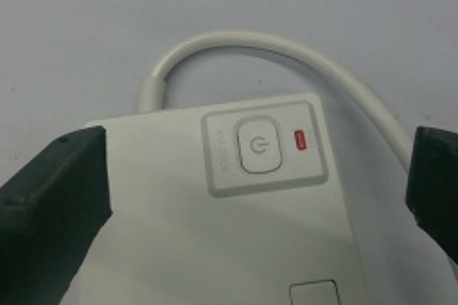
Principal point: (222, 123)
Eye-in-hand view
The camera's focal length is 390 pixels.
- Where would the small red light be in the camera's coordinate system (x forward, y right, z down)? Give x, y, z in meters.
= (0.127, 0.026, 0.006)
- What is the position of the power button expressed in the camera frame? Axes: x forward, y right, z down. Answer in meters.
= (0.127, 0.011, 0.008)
